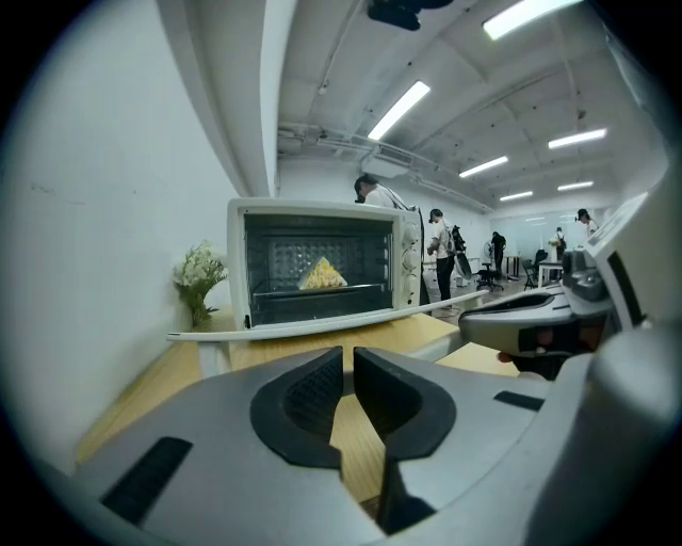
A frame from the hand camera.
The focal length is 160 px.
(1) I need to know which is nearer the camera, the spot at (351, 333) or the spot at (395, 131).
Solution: The spot at (351, 333)
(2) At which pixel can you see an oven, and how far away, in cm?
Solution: (320, 261), 33.9 centimeters
